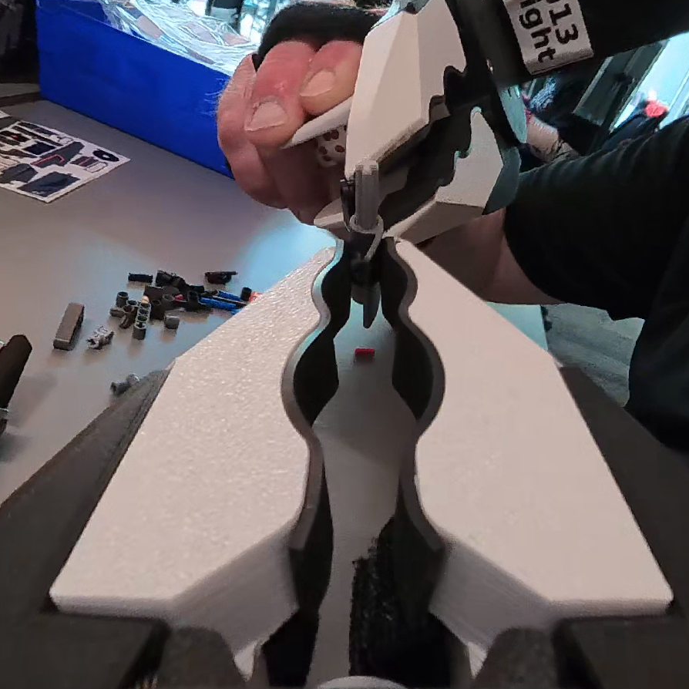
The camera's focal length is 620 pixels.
Estimate the distance that separates the spot at pixel column 206, row 185 and the grey axle at column 368, row 202. In cm, please. Roughly is fine.
52 cm.
The spot at pixel column 531, row 430 and the spot at pixel column 672, row 307: distance in cm? Roughly is fine.
34 cm.
Compare the depth of the spot at pixel column 672, row 307 and the grey axle at column 368, row 202; which is closer to the camera?
The grey axle at column 368, row 202.
Looking at this photo, what's the depth of the spot at pixel column 468, row 449 in cm? Roughly is fine.
8 cm.
Determine whether the spot at pixel column 38, row 126 is located at a distance greater than 110 cm from the camera.
No.
Find the distance between the spot at pixel column 531, row 430 and the camera. In cm, please. Roughly is fine.
8 cm.
What's the camera's distance to the spot at pixel column 206, row 185 in cm? Roughly is fine.
62 cm.
Depth to the spot at pixel column 425, row 445, please. In cm, please. Roughly is fine.
8 cm.
